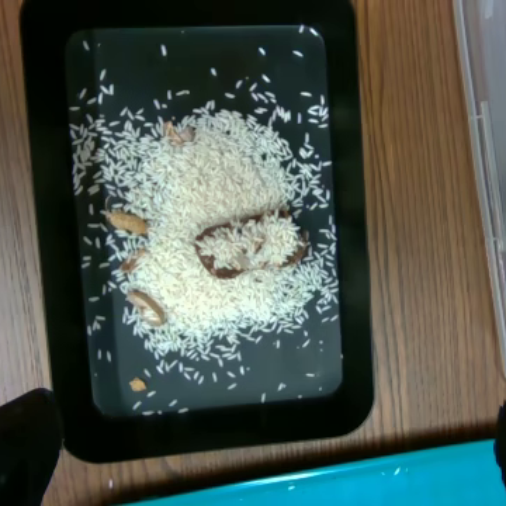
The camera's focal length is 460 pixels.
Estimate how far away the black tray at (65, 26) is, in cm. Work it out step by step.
Real size: about 20.9 cm
Opposite edges: (39, 232), (363, 211)
Size in pixels = sqrt((363 - 39)^2 + (232 - 211)^2) = 325 px
Distance = focal length * real size / size in pixels = 460 * 20.9 / 325 = 29.6 cm
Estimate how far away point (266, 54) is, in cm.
29.7
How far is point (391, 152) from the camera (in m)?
0.31
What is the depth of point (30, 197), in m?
0.28
